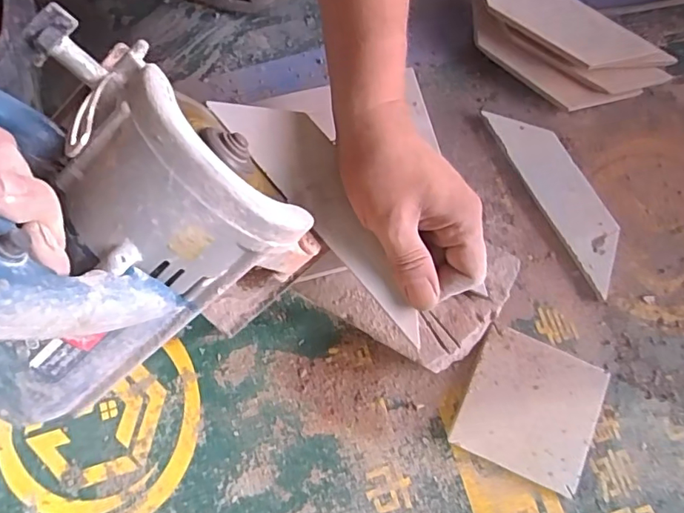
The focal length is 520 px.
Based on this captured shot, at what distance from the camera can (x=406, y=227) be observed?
0.958 feet

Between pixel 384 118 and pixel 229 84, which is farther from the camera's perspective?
pixel 229 84

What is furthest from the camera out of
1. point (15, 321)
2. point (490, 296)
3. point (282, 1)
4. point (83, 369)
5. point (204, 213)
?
point (282, 1)

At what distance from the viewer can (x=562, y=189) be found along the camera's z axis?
0.442m

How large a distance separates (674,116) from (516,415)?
0.997 feet

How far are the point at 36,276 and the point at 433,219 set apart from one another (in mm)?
200

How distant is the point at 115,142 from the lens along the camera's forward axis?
245 millimetres

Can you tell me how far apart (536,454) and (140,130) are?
14.16 inches

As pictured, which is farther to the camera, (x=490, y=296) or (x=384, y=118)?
(x=490, y=296)

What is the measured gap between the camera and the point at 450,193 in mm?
294

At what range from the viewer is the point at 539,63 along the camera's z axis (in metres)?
0.441

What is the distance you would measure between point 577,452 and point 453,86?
0.318 m

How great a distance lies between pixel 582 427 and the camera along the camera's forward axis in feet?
1.348

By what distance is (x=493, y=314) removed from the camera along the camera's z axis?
387 millimetres

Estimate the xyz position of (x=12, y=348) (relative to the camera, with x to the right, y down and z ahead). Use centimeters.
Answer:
(-16.8, 4.5, 27.2)

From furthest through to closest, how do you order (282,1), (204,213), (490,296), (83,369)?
(282,1)
(490,296)
(83,369)
(204,213)

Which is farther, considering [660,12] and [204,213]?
[660,12]

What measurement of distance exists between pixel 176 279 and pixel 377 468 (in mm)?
242

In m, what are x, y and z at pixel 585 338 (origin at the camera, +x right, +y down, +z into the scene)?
(0.198, 0.065, 0.427)

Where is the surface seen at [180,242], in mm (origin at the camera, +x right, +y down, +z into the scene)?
(-76, -8, 247)

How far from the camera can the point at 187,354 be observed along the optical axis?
16.90 inches

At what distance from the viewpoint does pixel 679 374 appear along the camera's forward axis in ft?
1.383

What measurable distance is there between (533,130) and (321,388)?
0.930 feet
